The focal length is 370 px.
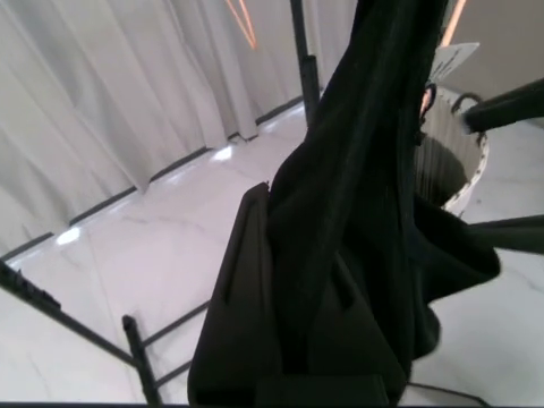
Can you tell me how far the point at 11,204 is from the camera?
133.2cm

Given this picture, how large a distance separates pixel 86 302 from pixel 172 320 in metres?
0.366

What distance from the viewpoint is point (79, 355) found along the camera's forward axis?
3.821 feet

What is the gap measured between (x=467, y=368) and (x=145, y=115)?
1390 millimetres

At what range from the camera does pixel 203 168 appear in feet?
5.401

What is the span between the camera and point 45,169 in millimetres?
1353

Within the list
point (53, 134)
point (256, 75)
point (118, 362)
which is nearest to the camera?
point (118, 362)

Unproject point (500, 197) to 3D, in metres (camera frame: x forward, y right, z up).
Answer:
(1.316, 0.775, 0.021)

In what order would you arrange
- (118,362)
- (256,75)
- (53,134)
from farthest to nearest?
(256,75), (53,134), (118,362)

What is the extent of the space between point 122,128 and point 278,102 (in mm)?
728

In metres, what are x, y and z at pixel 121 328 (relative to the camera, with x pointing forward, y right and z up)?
(1.211, -0.512, -0.424)

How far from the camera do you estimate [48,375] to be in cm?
113.3

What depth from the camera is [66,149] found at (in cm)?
135.1

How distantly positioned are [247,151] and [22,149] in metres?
0.896

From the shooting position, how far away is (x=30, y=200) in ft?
4.438

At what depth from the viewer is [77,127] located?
132.8cm

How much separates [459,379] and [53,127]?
59.35 inches

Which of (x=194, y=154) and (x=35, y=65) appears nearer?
(x=35, y=65)

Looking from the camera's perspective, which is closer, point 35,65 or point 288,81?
point 35,65

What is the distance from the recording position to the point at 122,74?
1332 mm

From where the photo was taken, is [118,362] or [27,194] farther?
[27,194]

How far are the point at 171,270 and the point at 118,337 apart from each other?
11.26 inches

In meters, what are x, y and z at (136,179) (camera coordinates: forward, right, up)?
(1.542, -0.583, 0.104)
